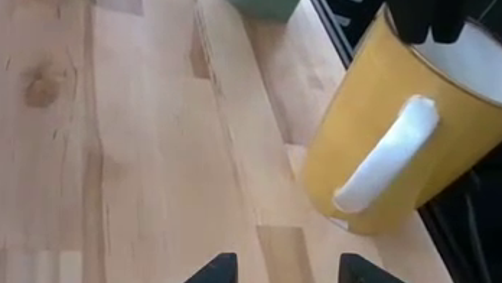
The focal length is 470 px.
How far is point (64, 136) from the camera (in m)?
0.255
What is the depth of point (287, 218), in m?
0.279
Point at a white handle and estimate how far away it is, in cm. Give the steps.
Pixel: (401, 142)
Endpoints: (346, 211), (432, 101)
Span in pixels = √((432 − 346)² + (211 − 101)²) = 140 px
Real span ≈ 6.8 cm
Depth = focal length × real span ÷ span in pixels = 470 × 6.8 ÷ 140 = 22.8 cm
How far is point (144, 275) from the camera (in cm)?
22.1
